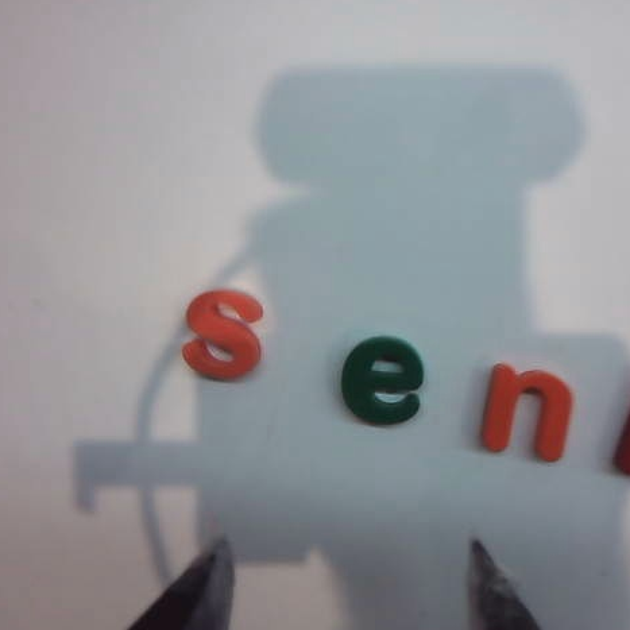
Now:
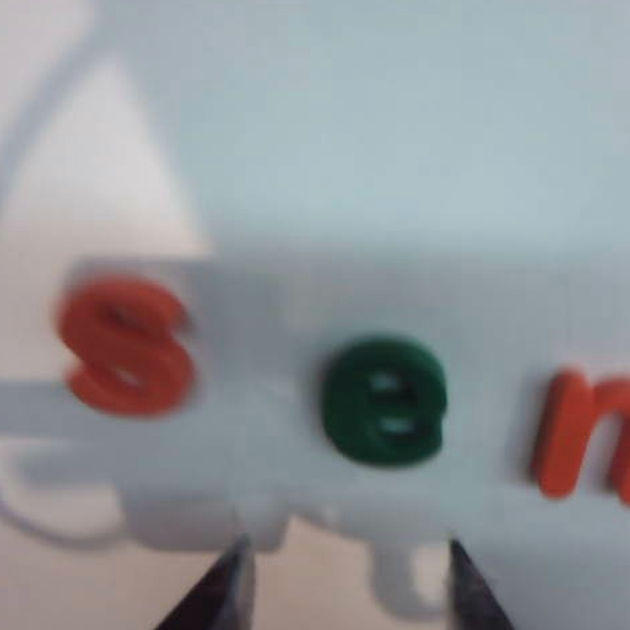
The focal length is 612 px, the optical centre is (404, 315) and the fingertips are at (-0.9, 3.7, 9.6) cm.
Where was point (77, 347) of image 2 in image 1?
[196, 327]
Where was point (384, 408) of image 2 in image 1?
[382, 380]
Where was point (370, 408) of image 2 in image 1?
[373, 379]
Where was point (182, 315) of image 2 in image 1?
[261, 313]
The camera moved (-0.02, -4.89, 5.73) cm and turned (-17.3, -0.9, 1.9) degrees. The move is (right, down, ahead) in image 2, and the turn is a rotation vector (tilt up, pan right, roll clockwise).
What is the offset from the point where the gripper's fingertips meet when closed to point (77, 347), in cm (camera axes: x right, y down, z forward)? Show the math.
Match in image 1: (196, 327)
Lens distortion: small
Without the rotation = (196, 327) rotated by (17.3, 0.9, -1.9) degrees = (196, 145)
Shift in y = 145 - 347 = -202 px
Pixels from centre = 145 - 315 = -170 px
Depth = (focal length · move down - pixels from centre · move ahead) / shift = (612 · (-4.89) - (-170) · 5.73) / (-202) = (-2992.68 - (-974.1)) / (-202) = -2018.58 / (-202) = 10.0 cm
Right of the camera = (x - centre x) · depth / focal length = (77 - 404) · 10.0 / 612 = -5.3 cm
Down from the camera = (y - centre y) · depth / focal length = (347 - 315) · 10.0 / 612 = 0.5 cm
From the fingertips = (right, down, depth) - fingertips = (-5.3, 0.5, 10.0) - (-0.9, 3.7, 9.6) = (-4.4, -3.2, 0.4) cm
Between the fingers? no
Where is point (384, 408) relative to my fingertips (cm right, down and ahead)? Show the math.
Match in image 1: (382, 380)
Lens distortion: small
Without the rotation = (382, 380) rotated by (17.3, 0.9, -1.9) degrees = (391, 194)
Shift in y = 194 - 408 = -214 px
Pixels from centre = 194 - 315 = -121 px
Depth = (focal length · move down - pixels from centre · move ahead) / shift = (612 · (-4.89) - (-121) · 5.73) / (-214) = (-2992.68 - (-693.33)) / (-214) = -2299.35 / (-214) = 10.7 cm
Right of the camera = (x - centre x) · depth / focal length = (384 - 404) · 10.7 / 612 = -0.3 cm
Down from the camera = (y - centre y) · depth / focal length = (408 - 315) · 10.7 / 612 = 1.6 cm
From the fingertips = (right, down, depth) - fingertips = (-0.3, 1.6, 10.7) - (-0.9, 3.7, 9.6) = (0.6, -2.1, 1.1) cm
Between the fingers? no
